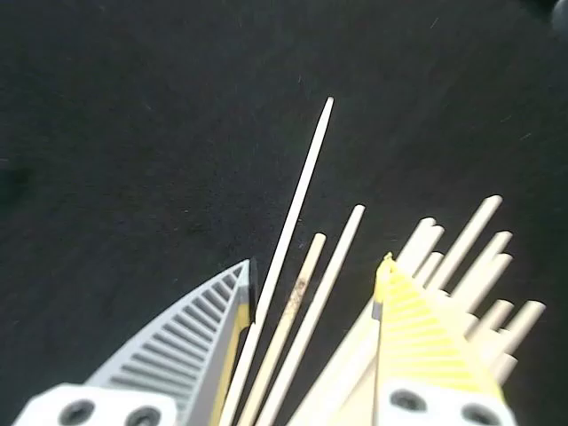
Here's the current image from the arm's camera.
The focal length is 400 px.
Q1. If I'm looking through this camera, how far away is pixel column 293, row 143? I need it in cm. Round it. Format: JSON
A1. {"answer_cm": 22}

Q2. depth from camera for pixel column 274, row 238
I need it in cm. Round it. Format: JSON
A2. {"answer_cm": 21}

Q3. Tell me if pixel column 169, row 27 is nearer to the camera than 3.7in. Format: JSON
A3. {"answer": false}

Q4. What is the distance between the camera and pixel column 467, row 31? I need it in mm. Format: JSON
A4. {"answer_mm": 238}

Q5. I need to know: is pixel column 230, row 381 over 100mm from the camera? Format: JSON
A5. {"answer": true}

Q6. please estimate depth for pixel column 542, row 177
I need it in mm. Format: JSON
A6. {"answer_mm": 225}

